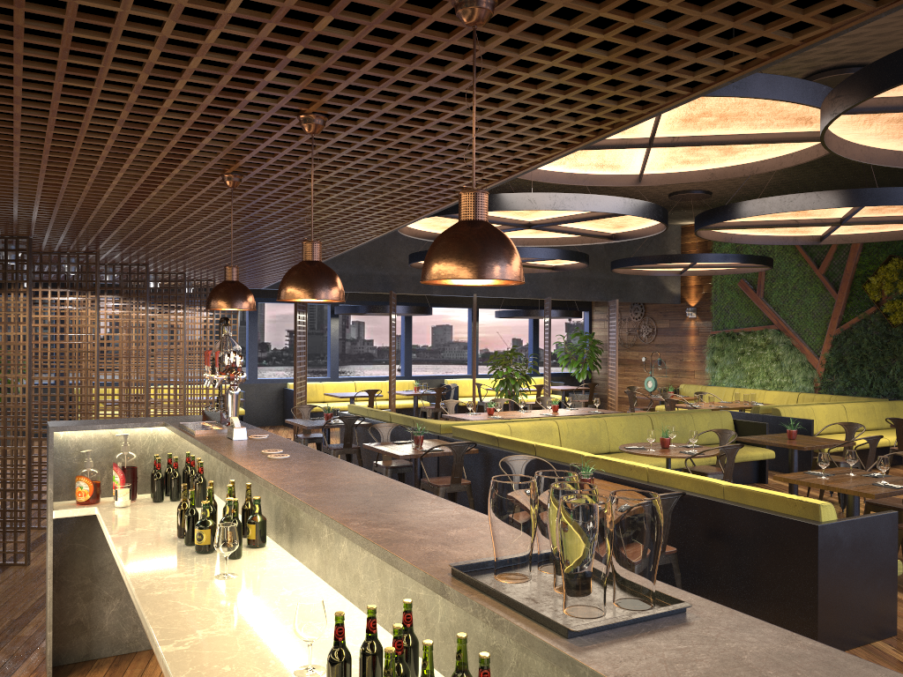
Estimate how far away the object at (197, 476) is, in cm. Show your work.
Edge pixels: (198, 457), (196, 490)
Physical span ≈ 19.0 cm
Span in the image = √((198 - 196)² + (490 - 457)²) = 33 px
Focal length ≈ 780 px
Distance from the camera = focal length · physical span / span in the image = 780 · 19.0 / 33 = 449.1 cm
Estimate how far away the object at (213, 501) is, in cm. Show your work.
Edge pixels: (209, 481), (216, 527)
Physical span ≈ 22.9 cm
Span in the image = √((216 - 209)² + (527 - 481)²) = 47 px
Distance from the camera = focal length · physical span / span in the image = 780 · 22.9 / 47 = 380.0 cm
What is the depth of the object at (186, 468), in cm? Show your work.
Edge pixels: (187, 451), (186, 483)
Physical span ≈ 19.6 cm
Span in the image = √((187 - 186)² + (483 - 451)²) = 32 px
Distance from the camera = focal length · physical span / span in the image = 780 · 19.6 / 32 = 477.8 cm
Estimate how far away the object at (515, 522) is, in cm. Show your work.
Edge pixels: (513, 475), (510, 583)
Physical span ≈ 22.4 cm
Span in the image = √((513 - 510)² + (583 - 475)²) = 108 px
Distance from the camera = focal length · physical span / span in the image = 780 · 22.4 / 108 = 161.8 cm
